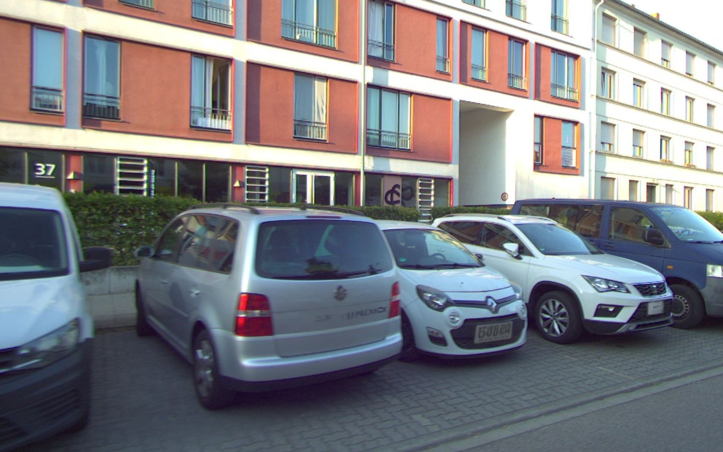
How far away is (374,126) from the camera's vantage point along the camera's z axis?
19448 mm

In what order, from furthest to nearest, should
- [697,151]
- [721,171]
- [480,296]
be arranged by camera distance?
[721,171] > [697,151] > [480,296]

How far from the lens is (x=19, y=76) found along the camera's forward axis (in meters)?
13.6

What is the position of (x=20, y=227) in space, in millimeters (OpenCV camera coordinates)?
(-3257, 9, 4626)

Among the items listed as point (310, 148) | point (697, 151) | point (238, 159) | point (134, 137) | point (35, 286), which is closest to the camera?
point (35, 286)

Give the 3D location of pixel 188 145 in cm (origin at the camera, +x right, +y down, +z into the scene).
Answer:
(-573, -255, 1580)

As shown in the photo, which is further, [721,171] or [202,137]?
[721,171]

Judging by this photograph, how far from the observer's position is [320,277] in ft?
12.2

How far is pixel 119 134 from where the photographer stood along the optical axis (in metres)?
14.8

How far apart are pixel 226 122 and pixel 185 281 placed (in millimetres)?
13209

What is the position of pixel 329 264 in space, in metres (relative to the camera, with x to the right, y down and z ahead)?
(-0.24, 0.29, 3.66)

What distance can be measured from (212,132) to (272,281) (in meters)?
13.8

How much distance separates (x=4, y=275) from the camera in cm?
331

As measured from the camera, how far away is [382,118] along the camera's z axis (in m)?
19.4

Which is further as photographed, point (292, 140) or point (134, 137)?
point (292, 140)

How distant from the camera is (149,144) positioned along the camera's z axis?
15.3 meters

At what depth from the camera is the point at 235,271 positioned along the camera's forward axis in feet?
11.3

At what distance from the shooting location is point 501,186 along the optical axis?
77.0 ft

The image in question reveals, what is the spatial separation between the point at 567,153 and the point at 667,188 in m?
11.5

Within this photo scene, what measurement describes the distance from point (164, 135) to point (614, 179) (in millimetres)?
24512

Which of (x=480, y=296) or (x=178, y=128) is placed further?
(x=178, y=128)

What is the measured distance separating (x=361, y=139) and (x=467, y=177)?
859cm

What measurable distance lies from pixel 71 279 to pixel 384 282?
248 centimetres
